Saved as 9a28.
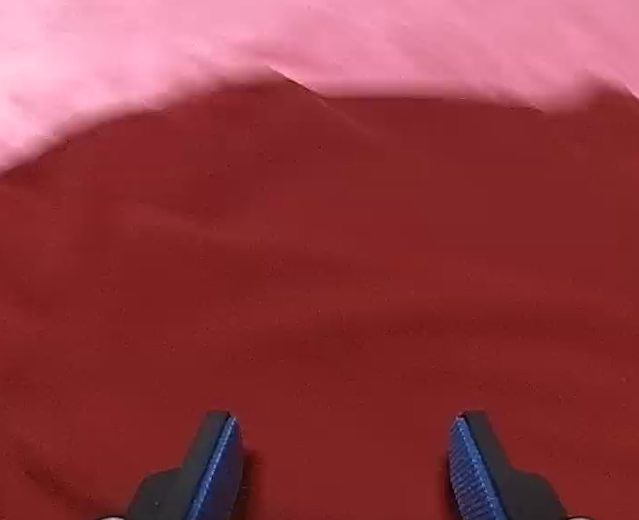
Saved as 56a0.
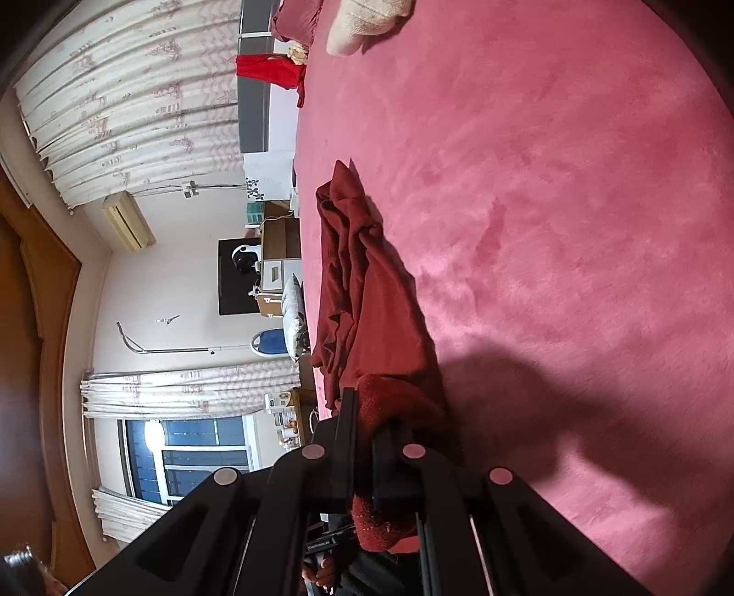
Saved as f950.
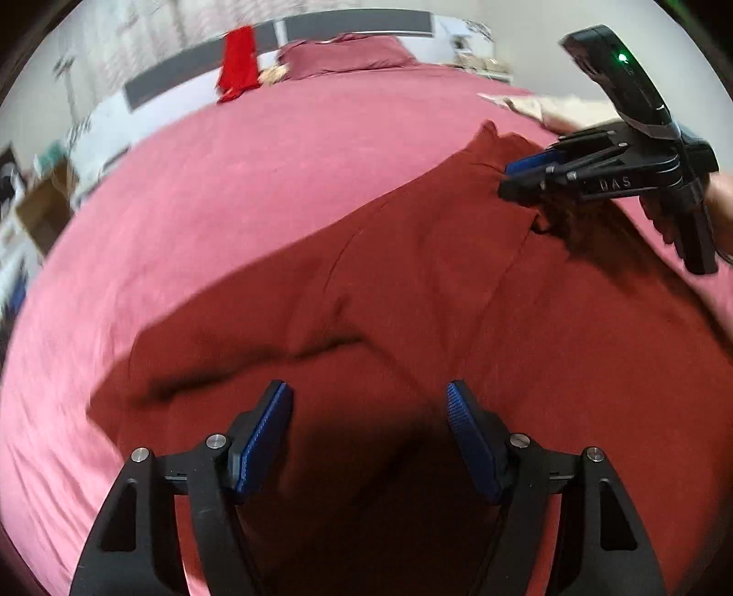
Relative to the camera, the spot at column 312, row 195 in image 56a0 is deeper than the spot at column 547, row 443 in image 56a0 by 63.5 centimeters.
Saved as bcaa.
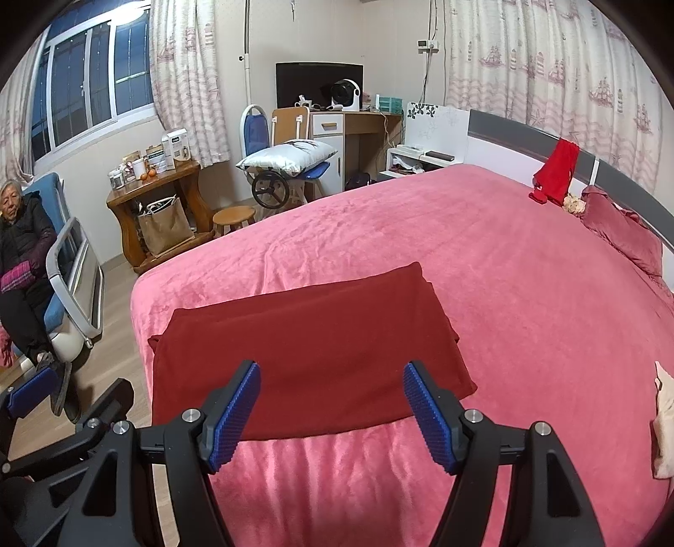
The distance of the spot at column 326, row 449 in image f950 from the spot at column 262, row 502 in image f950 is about 4.3 centimeters.
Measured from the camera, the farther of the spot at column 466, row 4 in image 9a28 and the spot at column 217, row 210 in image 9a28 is the spot at column 466, row 4 in image 9a28.
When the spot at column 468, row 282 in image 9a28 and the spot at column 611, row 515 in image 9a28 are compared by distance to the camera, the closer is the spot at column 611, row 515 in image 9a28.
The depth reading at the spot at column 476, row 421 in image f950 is 8.6 centimeters.
